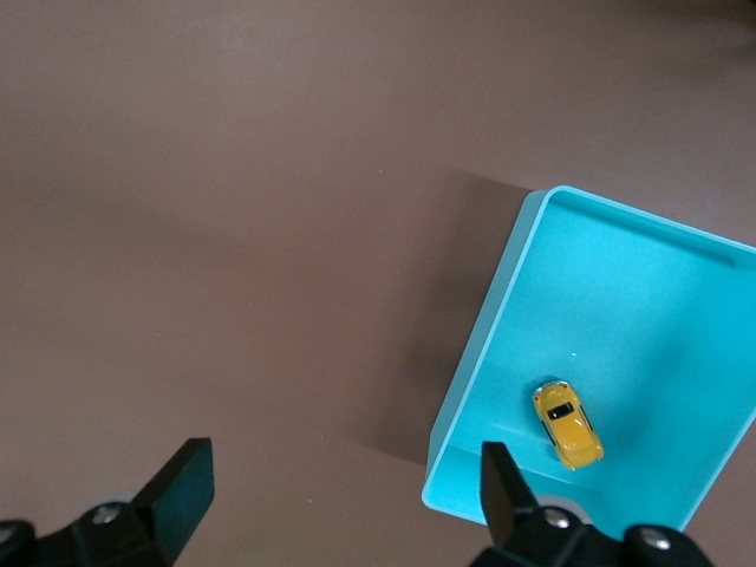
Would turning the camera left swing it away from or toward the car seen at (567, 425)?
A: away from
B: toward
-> A
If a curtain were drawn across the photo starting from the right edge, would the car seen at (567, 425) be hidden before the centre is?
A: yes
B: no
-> A
